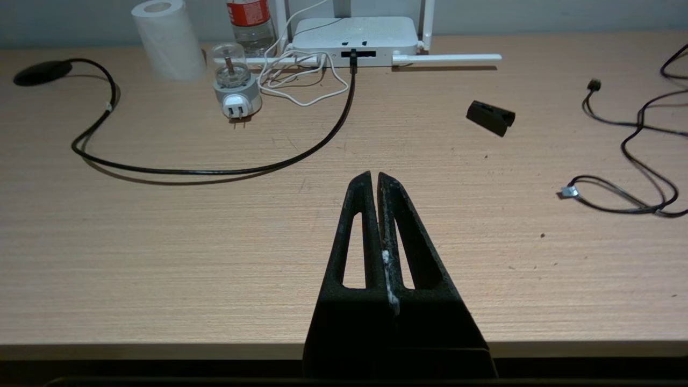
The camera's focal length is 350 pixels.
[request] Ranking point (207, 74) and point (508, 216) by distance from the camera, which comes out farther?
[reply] Point (207, 74) is more distant.
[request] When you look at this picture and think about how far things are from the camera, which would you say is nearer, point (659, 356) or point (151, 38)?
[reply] Point (659, 356) is in front.
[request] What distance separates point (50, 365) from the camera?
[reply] Looks like 318 millimetres.
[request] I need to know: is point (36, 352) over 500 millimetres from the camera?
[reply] nope
